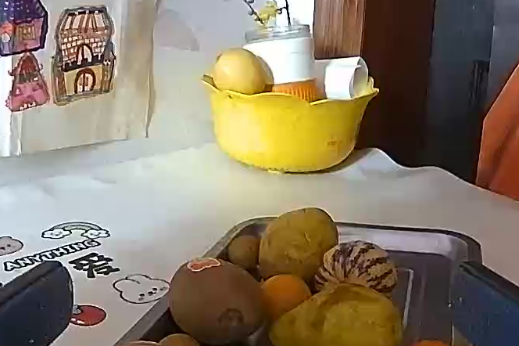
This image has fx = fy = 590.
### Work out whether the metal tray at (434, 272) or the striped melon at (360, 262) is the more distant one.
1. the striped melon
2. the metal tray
2. the metal tray

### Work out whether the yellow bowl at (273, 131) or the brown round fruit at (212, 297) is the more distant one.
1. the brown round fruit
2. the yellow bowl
2. the yellow bowl

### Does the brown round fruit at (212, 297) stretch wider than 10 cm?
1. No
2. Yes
1. No

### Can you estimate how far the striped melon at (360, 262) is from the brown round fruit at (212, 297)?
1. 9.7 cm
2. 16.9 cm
1. 9.7 cm

